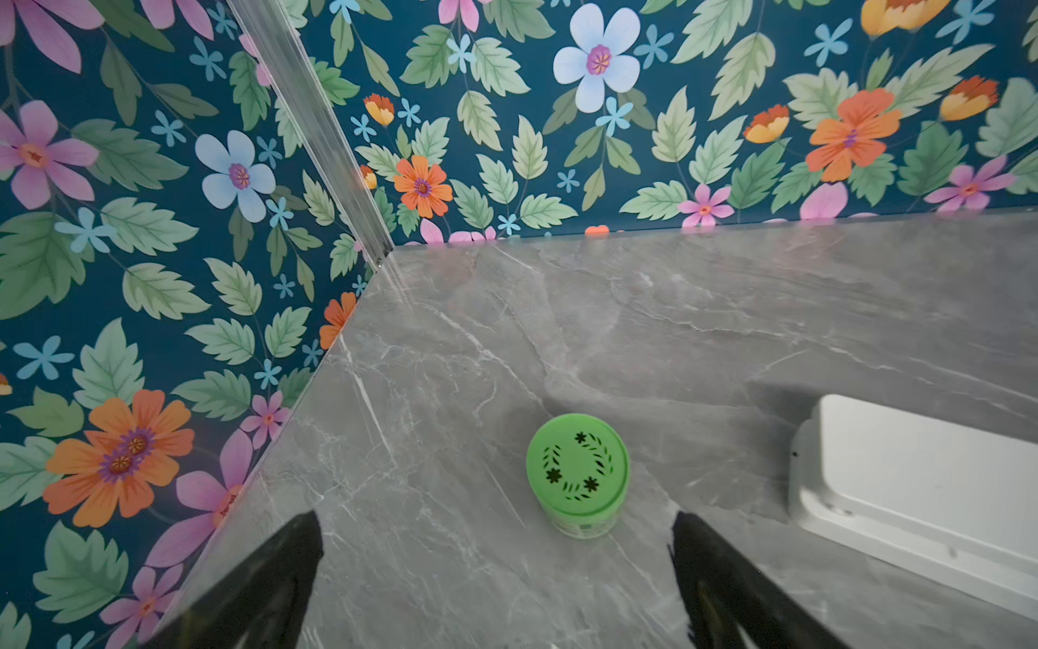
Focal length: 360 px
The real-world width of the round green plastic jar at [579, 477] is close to 7 centimetres.
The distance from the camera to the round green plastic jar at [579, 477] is 24 centimetres.
